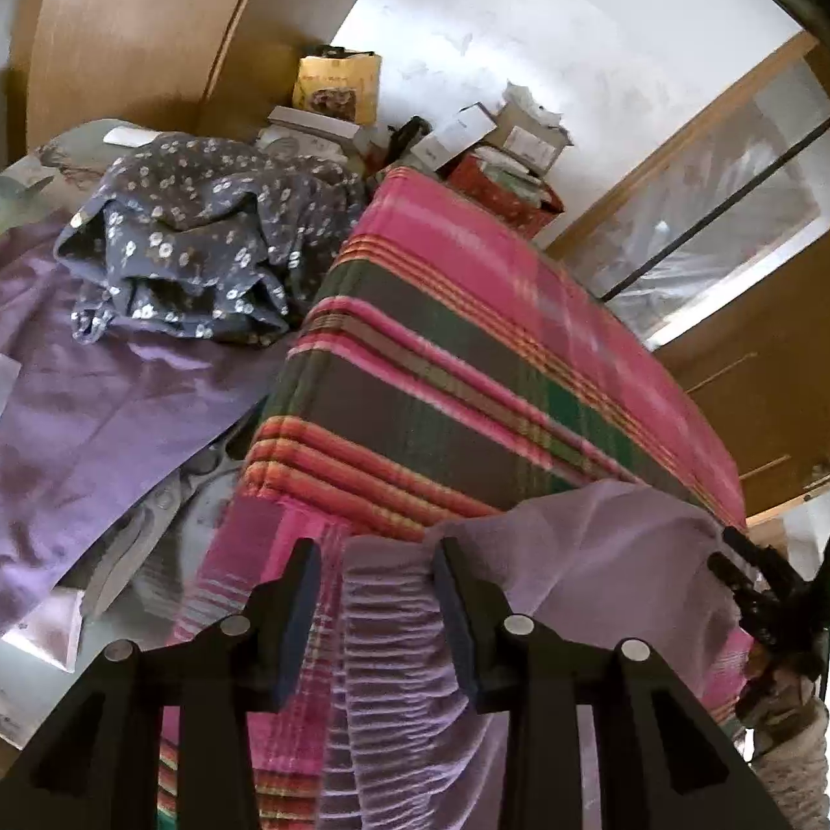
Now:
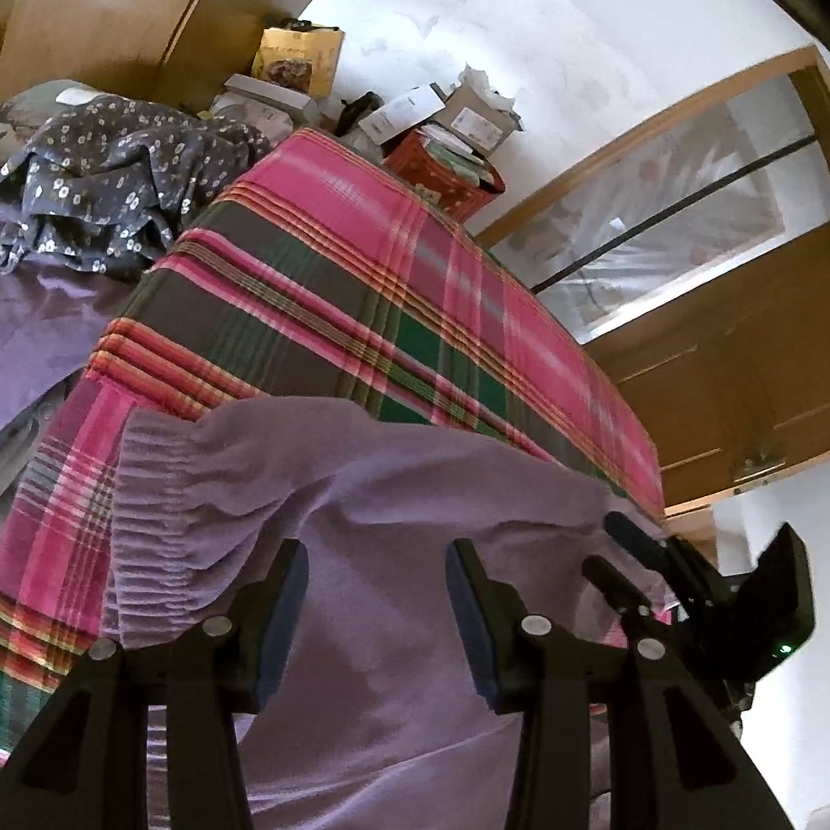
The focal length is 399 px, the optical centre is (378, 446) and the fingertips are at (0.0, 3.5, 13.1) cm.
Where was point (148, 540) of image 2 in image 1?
[389, 675]
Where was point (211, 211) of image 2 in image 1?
[346, 272]
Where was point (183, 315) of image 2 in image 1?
[357, 408]
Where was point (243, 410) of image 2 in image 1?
[466, 530]
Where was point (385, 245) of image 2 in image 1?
[514, 300]
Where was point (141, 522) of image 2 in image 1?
[379, 659]
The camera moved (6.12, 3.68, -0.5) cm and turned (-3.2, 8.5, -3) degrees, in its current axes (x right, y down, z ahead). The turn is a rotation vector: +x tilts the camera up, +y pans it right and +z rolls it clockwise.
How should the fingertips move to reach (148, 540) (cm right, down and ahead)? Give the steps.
Match in image 1: (389, 675)
Lens distortion: too large to triangulate
Estimated depth ≈ 11.7 cm
Right of the camera ≈ -7.8 cm
Down from the camera ≈ 3.2 cm
From the fingertips = (right, down, depth) - fingertips = (-7.8, 3.2, 11.7) - (0.0, 3.5, 13.1) = (-7.8, -0.3, -1.4) cm
Is that point where the fingertips would close? no
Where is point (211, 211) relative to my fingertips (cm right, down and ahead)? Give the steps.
Match in image 1: (346, 272)
Lens distortion: too large to triangulate
Estimated depth ≈ 19.7 cm
Right of the camera ≈ -10.2 cm
Down from the camera ≈ -14.3 cm
From the fingertips = (right, down, depth) - fingertips = (-10.2, -14.3, 19.7) - (0.0, 3.5, 13.1) = (-10.2, -17.8, 6.6) cm
Is that point where the fingertips would close? no
